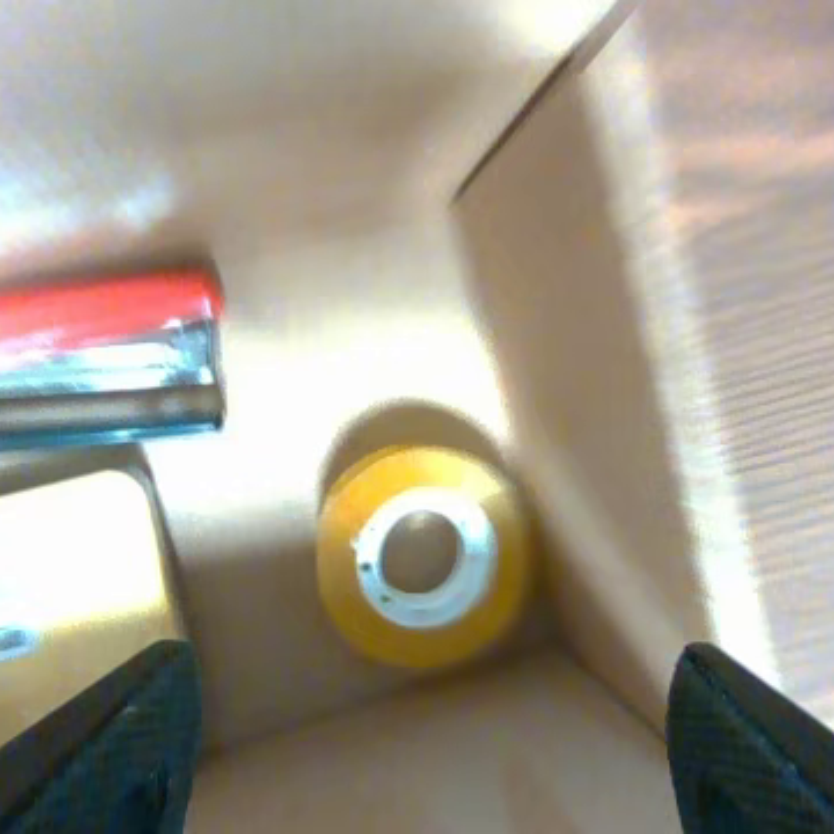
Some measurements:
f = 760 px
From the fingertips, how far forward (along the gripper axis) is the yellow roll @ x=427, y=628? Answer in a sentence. Looking down the gripper's axis, the fingertips are behind the yellow roll @ x=427, y=628 by 78 millimetres.
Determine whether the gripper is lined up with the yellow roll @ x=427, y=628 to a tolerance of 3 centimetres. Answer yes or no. No
